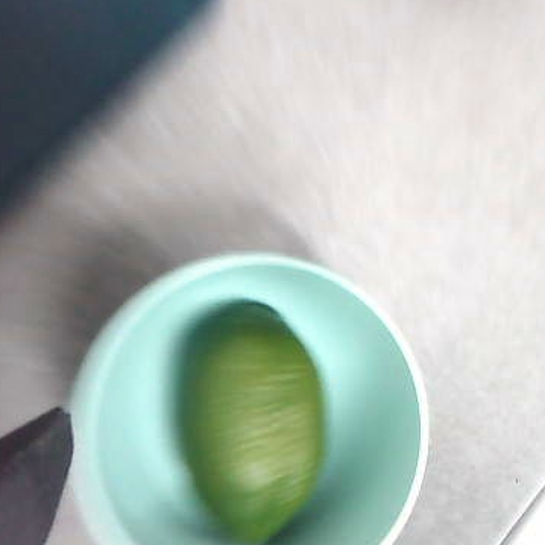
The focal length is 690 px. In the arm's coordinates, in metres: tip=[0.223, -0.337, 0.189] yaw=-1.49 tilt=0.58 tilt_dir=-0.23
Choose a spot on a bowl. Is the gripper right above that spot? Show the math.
Bowl: pixel (369, 472)
Going straight down, the gripper lands at: (263, 407)
Error right in the image ~ 0.041 m
Error up in the image ~ -0.025 m
Image right, in the arm's axes = (cos(yaw), sin(yaw)) = (cos(-1.49), sin(-1.49)) = (0.081, -0.997)
Image up, in the arm's axes = (-sin(yaw), cos(yaw)) = (0.997, 0.081)
Move = error right * image right + error up * image up = 0.041 * (0.081, -0.997) + (-0.025) * (0.997, 0.081) = (-0.022, -0.043) m
New position = tip + move = (0.223, -0.337) + (-0.022, -0.043) = (0.201, -0.380) m
Length of the move = sqrt((-0.022)**2 + (-0.043)**2) = 0.048 m
Lined up (within 0.02 m)? 0.048 >= 0.02, so no
